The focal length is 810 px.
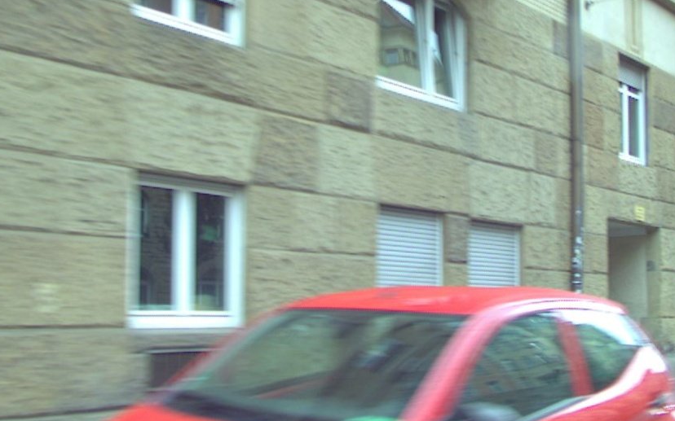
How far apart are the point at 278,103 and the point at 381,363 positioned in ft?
15.2

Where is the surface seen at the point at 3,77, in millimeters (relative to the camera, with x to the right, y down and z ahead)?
(-2653, -1024, 6258)

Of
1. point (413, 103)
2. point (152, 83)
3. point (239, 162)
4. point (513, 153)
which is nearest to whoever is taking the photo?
point (152, 83)

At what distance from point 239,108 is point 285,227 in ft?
4.22

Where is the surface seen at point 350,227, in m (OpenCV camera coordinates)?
(0.13, 0.19, 9.23)

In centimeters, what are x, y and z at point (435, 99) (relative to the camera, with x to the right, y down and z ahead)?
(121, -133, 1059)

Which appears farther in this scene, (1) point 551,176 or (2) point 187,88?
(1) point 551,176

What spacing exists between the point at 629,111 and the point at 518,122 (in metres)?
4.10

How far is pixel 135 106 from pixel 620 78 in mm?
9998

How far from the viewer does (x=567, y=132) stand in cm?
1315

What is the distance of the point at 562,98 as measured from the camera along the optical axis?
13.1m

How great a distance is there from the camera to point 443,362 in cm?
416

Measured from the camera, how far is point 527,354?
3878 mm

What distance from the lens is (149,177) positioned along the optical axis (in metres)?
7.46

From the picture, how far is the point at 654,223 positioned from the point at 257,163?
10.1 m

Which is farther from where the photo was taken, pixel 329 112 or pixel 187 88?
pixel 329 112

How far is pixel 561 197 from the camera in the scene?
12.9 meters

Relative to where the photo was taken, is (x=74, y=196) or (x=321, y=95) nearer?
(x=74, y=196)

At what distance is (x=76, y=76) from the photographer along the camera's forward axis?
6.74 metres

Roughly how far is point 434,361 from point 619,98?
1065cm

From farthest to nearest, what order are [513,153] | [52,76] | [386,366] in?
[513,153] → [52,76] → [386,366]

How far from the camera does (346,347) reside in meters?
4.49

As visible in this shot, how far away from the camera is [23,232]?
626 cm
